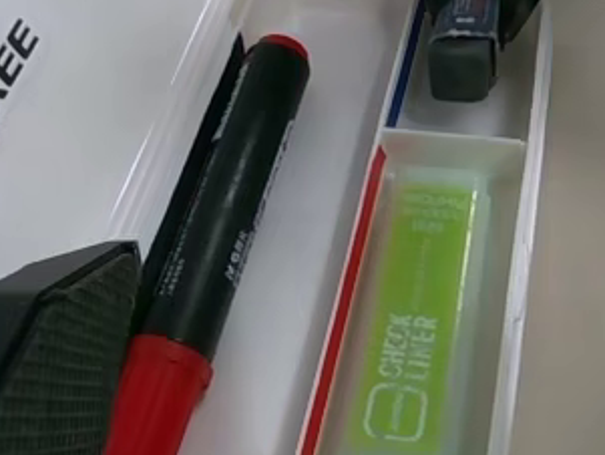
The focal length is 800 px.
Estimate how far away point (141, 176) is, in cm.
18.1
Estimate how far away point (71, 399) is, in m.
0.078
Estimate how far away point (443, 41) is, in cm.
19.8
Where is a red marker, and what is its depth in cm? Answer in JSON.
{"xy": [197, 270], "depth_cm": 16.1}
